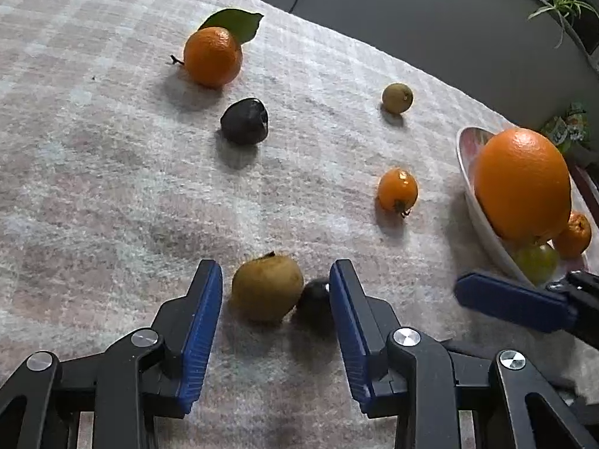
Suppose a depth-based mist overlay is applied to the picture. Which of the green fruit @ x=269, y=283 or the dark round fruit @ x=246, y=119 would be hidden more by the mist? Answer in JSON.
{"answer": "the dark round fruit"}

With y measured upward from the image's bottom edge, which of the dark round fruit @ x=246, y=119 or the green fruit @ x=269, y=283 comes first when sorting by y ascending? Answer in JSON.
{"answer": "the green fruit"}

